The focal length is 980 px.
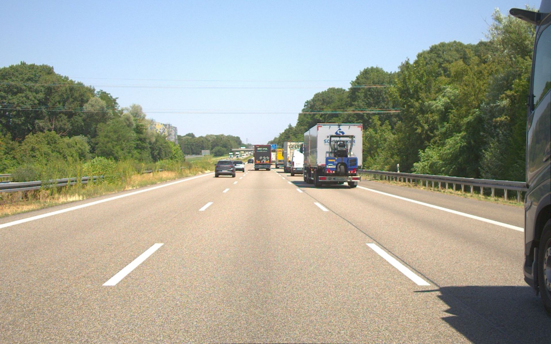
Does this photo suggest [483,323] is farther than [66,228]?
No

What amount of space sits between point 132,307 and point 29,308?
41.4 inches

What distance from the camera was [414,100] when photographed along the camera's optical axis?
75.8 meters

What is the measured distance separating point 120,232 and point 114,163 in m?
30.1

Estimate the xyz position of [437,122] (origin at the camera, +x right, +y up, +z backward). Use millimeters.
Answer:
(12008, 3321, -71981)

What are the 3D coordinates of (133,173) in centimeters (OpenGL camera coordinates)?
(-805, -30, -5663)

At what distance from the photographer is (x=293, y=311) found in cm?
1009

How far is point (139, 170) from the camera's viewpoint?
189 feet

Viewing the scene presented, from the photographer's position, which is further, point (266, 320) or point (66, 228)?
point (66, 228)

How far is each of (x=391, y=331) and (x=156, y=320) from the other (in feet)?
7.35

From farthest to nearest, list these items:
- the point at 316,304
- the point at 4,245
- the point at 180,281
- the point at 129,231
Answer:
1. the point at 129,231
2. the point at 4,245
3. the point at 180,281
4. the point at 316,304

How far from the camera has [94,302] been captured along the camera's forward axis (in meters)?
10.5

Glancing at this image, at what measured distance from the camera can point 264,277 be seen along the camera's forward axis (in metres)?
12.7

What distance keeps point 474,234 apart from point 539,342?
39.8 ft

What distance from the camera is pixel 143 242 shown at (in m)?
17.9

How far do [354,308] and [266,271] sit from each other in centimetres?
337

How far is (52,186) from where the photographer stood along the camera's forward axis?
36638 millimetres

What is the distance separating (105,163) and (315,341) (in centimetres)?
4187

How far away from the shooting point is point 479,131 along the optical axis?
177 ft

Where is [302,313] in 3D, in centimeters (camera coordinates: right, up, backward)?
(29, -144, -980)

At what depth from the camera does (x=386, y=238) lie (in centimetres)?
1931

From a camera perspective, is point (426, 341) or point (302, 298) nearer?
point (426, 341)

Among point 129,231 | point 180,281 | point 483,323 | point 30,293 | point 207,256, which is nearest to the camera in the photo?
point 483,323
